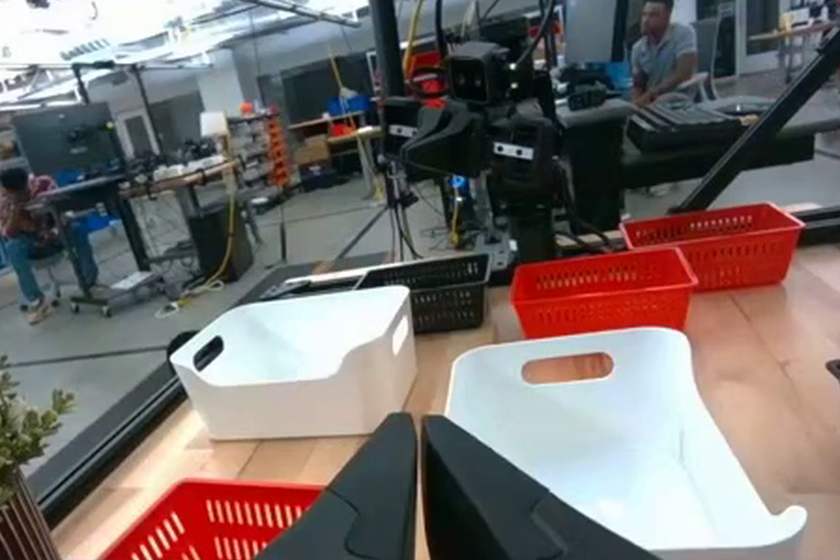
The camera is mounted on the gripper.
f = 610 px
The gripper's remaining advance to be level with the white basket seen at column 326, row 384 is 0.351 meters.
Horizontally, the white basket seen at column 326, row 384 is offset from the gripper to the left.
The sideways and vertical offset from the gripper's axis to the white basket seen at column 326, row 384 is 0.041 meters to the left and 0.151 meters down.
